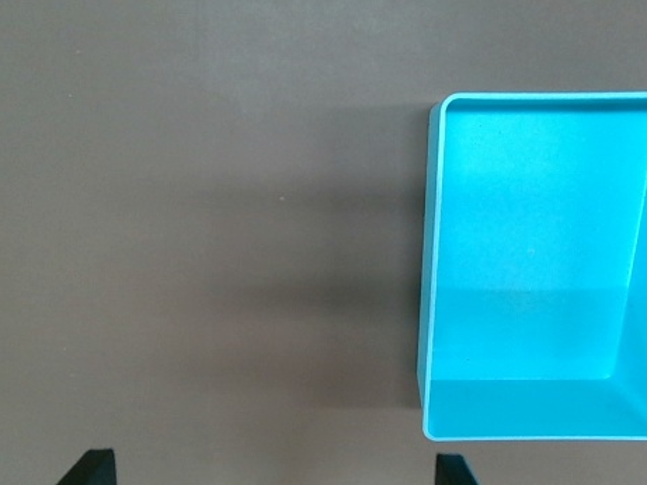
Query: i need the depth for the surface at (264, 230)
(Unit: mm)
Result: The depth is 565 mm.
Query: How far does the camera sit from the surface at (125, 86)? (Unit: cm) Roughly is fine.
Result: Around 53 cm.
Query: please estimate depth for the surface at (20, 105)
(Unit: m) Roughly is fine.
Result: That's 0.53 m.
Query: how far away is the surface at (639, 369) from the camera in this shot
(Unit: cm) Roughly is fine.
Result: Depth: 56 cm.
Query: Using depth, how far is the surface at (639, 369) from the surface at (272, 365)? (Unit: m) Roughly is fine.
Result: It's about 0.39 m.
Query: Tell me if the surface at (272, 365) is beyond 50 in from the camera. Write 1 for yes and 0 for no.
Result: 0
